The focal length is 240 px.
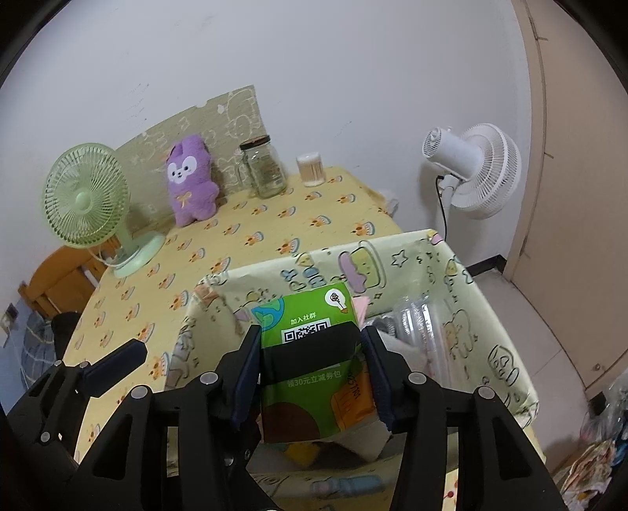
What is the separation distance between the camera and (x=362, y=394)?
88 millimetres

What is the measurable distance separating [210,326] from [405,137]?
27.99 inches

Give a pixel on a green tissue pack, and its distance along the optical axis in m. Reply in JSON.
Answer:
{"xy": [310, 315], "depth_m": 0.112}

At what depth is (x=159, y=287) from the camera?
374mm

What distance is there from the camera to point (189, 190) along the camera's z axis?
0.496 m

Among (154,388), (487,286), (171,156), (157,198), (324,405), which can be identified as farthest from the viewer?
(487,286)

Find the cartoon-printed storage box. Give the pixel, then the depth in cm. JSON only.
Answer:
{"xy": [196, 299], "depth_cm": 16.8}

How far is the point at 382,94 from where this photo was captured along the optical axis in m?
0.516

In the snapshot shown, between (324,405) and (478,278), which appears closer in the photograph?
(324,405)

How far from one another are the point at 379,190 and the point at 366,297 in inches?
25.32

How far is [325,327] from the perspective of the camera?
10.6 centimetres

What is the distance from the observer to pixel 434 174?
2.268 feet

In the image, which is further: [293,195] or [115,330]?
[293,195]

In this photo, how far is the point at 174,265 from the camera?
1.360ft

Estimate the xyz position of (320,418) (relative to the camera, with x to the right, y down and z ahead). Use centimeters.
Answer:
(0.4, 6.0, 8.6)

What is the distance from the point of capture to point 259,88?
0.468 meters

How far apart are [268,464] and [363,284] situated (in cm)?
16.6

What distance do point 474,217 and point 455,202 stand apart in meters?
0.068

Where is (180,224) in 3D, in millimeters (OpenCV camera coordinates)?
(-336, -119, 545)
